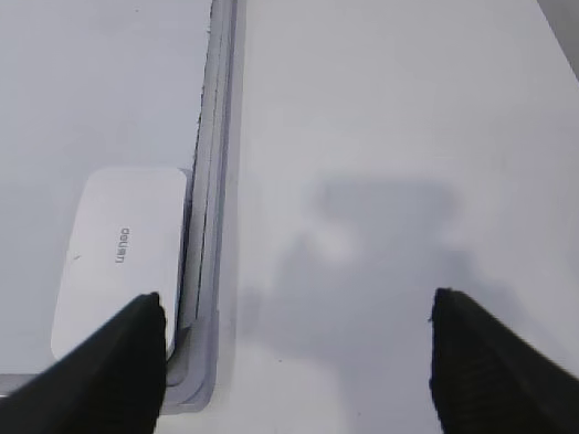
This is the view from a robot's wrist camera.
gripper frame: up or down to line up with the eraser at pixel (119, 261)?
In gripper coordinates, the vertical direction toward the eraser at pixel (119, 261) is down.
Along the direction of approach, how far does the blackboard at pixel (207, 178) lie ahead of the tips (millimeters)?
Close to 256 millimeters.
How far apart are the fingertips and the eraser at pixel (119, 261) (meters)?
The fingertips are 0.214 meters from the eraser at pixel (119, 261).
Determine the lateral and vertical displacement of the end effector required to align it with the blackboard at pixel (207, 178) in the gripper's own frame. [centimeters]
The in-plane displacement from the gripper axis to the blackboard at pixel (207, 178) amounts to 5.9 centimeters left and 6.1 centimeters down.
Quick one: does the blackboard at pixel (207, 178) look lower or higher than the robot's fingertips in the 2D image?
The blackboard at pixel (207, 178) is higher in the 2D image.
